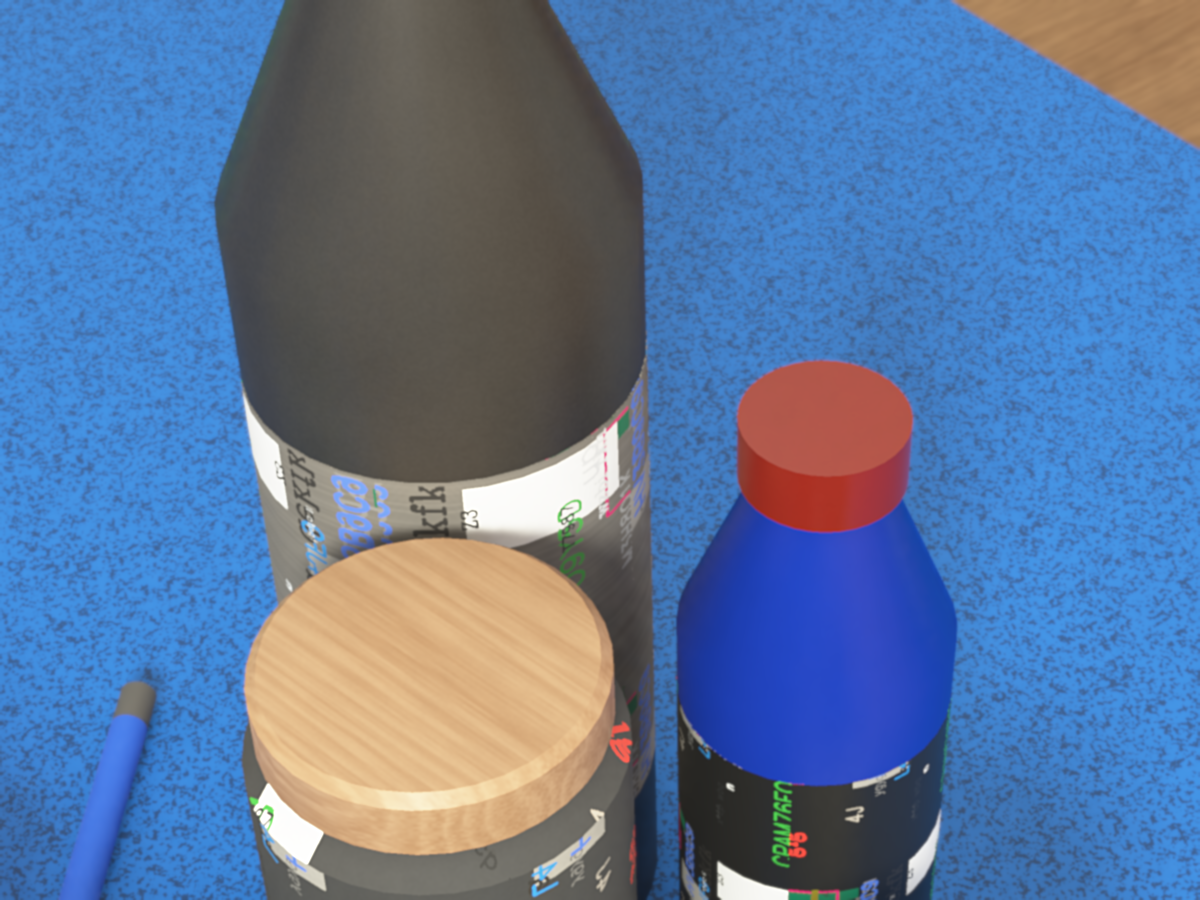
measured distance the bottle seen at [814, 657] to the jar seen at [439, 733]: 72 mm
range to the bottle seen at [814, 657]: 435 mm
viewer distance to the jar seen at [439, 733]: 402 mm
farther item, the surface at [661, 852] vs the surface at [873, 140]: the surface at [873, 140]
the surface at [172, 350] distance from viewpoint: 702 mm
closest to lens, the surface at [1155, 315] or the surface at [487, 380]: the surface at [487, 380]
distance from camera to the surface at [577, 122]: 418 mm
